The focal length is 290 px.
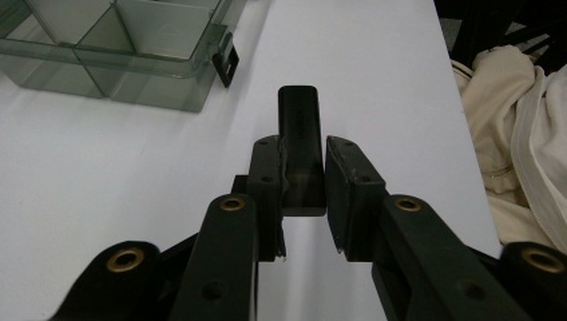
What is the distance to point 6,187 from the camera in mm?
151

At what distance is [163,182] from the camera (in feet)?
0.518

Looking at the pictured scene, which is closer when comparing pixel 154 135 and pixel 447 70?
pixel 154 135

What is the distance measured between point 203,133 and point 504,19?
0.479m

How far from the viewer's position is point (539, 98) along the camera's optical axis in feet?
0.884

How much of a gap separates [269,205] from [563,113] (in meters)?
0.302

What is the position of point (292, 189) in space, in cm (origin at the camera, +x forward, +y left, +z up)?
(9.5, -0.3, -0.9)

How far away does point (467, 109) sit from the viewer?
0.293 m

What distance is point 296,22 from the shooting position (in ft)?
0.807

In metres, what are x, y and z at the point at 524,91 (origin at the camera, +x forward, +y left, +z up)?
(0.292, -0.245, 0.070)

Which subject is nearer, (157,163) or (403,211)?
(403,211)

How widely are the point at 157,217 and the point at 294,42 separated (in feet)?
0.545

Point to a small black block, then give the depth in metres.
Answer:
[298,142], 0.104 metres

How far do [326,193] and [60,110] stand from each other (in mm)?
182

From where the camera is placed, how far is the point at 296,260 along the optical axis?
0.458 feet

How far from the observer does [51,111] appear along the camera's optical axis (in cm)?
18.1

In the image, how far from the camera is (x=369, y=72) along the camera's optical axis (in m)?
0.216

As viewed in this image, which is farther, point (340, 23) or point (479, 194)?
point (340, 23)
